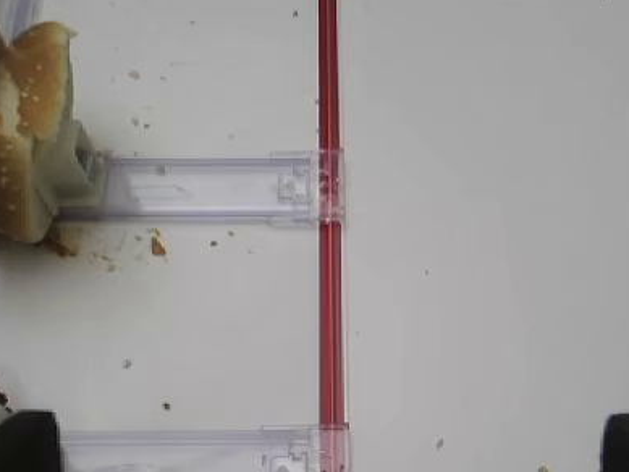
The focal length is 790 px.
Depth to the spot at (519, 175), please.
0.387 m or so.
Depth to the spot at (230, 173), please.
0.388 m or so.
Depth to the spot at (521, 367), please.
0.340 m or so.
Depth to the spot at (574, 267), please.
0.363 m or so.
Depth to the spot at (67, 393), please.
0.335 m or so.
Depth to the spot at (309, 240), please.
0.370 m or so.
